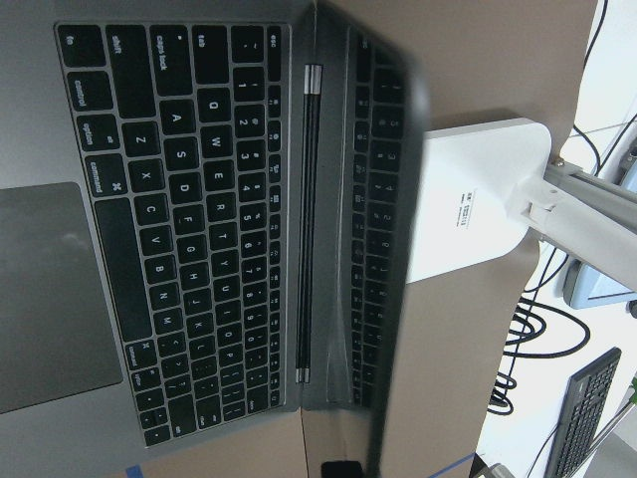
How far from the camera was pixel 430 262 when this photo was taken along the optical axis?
0.36 metres

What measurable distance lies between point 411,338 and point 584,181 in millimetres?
201

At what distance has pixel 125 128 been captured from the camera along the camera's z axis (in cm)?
22.6

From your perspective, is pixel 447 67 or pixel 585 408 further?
pixel 585 408

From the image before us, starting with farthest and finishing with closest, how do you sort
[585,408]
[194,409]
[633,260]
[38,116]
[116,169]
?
[585,408] > [194,409] > [633,260] > [116,169] > [38,116]

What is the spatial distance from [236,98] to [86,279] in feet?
0.42

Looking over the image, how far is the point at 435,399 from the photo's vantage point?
20.25 inches

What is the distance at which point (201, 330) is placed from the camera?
12.06 inches

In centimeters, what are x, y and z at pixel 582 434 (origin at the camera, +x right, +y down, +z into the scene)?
(63.3, 46.4, 110.1)

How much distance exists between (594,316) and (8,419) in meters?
0.90

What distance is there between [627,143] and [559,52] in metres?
0.38

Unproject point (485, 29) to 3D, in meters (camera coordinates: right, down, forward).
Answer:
(0.111, -0.141, 0.307)

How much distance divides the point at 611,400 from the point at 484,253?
1.01 m

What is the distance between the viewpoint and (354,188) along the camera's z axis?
303 millimetres

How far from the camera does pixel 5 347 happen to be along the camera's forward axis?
0.820ft

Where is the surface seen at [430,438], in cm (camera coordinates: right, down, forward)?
(13.4, 23.7, 55.4)

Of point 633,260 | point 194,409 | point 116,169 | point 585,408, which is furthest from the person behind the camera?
point 585,408

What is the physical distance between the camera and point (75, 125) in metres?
0.22

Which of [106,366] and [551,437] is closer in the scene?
[106,366]

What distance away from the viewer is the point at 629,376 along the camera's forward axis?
1.11m

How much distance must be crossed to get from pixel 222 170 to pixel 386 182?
0.10m

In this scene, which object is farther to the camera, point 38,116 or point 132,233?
point 132,233

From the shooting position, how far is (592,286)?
2.398 ft
